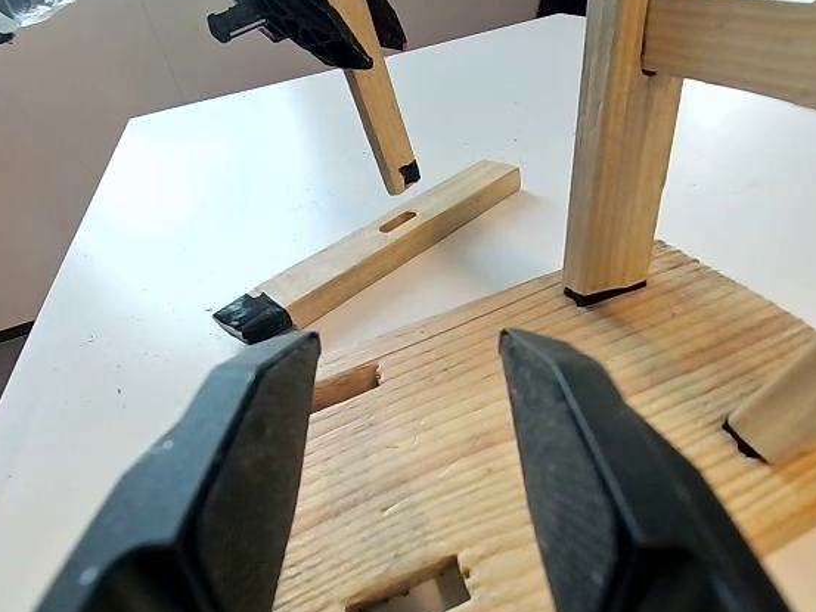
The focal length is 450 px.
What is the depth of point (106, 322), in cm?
29.8
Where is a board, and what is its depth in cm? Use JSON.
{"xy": [412, 481], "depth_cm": 14.8}
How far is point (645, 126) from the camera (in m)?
0.17
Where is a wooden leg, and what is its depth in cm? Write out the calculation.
Pixel: (629, 106)
Edge pixels: (578, 114), (675, 122)
Apparent size = sqrt((675 - 578)^2 + (122 - 114)^2) = 97 px
Physical size ≈ 3.6 cm
Depth = focal length * physical size / apparent size = 450 * 3.6 / 97 = 16.7 cm
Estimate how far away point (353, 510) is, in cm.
14.4
